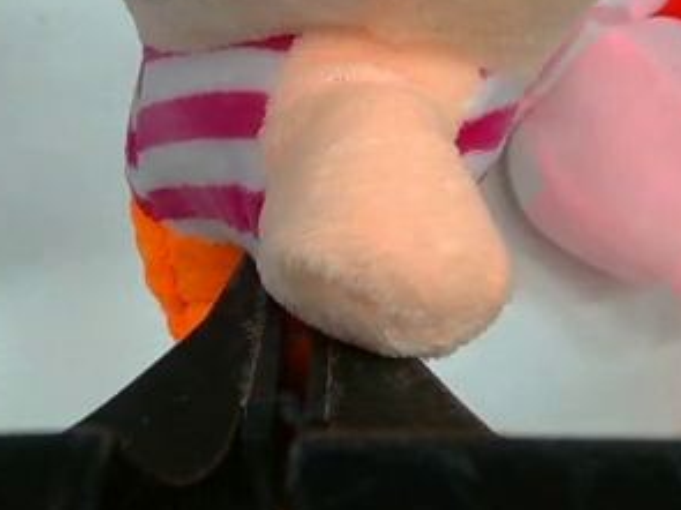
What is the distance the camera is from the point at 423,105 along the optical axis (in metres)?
0.11

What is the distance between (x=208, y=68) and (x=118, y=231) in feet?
0.70

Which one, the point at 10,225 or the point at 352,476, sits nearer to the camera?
the point at 352,476

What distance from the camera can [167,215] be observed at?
0.456ft

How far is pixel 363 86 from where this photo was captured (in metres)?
0.11

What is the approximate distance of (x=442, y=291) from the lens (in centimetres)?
9.3

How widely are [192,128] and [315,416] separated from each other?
2.08 inches

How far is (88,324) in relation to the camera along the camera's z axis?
31.0 cm

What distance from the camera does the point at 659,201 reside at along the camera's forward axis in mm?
331

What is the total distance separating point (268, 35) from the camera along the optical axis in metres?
0.11

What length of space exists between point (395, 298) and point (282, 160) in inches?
0.94

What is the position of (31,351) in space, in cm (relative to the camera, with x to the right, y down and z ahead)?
(-10.2, 3.2, 30.2)

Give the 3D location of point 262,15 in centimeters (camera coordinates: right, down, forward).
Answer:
(-0.9, -2.9, 10.7)

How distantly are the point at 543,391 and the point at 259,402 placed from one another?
304mm

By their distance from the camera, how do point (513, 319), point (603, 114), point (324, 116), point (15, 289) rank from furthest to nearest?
point (513, 319), point (603, 114), point (15, 289), point (324, 116)

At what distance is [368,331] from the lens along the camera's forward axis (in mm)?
95

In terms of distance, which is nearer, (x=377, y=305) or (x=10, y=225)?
(x=377, y=305)

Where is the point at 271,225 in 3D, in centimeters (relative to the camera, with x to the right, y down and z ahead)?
(-0.8, -0.3, 9.9)

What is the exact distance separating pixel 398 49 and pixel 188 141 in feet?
0.11

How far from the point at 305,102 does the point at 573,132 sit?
0.25 meters

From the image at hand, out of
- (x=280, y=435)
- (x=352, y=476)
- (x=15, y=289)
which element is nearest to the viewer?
(x=352, y=476)

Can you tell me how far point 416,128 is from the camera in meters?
0.10

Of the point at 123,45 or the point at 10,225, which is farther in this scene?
the point at 123,45
